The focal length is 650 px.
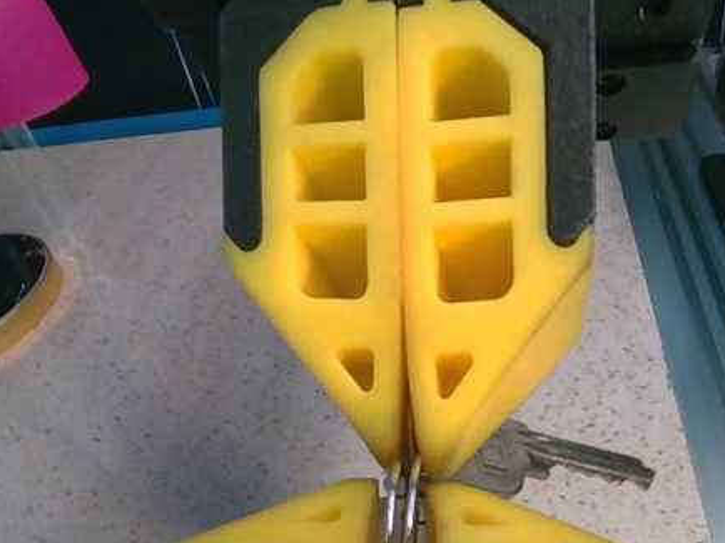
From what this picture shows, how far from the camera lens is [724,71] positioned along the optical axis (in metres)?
0.33

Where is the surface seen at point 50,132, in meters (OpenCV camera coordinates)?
(-0.370, -0.165, 0.791)

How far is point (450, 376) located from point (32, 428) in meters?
0.39

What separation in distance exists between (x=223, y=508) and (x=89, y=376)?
6.00 inches

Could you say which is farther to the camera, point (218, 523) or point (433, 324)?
point (218, 523)

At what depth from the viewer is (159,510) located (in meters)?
0.33

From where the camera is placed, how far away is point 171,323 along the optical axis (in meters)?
0.45

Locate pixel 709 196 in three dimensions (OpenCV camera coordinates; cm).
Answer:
(24.1, -5.2, 43.9)

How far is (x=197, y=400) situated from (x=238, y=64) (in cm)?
32.4

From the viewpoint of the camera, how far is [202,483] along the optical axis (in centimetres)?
34.2

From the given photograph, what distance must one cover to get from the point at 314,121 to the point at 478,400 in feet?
0.15

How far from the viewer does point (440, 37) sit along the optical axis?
3.36 inches

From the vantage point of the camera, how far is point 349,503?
3.20 inches

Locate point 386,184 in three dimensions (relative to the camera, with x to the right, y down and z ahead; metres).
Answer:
(0.003, -0.011, 0.086)

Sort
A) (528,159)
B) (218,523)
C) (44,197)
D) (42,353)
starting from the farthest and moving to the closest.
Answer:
1. (44,197)
2. (42,353)
3. (218,523)
4. (528,159)

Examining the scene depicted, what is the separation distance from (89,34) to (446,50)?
0.75 meters

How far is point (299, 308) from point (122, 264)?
468mm

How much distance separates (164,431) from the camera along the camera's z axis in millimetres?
376

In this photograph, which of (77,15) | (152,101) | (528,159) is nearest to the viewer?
(528,159)

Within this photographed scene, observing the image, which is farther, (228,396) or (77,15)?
(77,15)

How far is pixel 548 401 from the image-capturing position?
0.33m

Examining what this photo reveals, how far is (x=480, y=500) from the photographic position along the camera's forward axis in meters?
0.08

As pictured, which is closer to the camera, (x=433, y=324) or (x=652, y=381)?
(x=433, y=324)
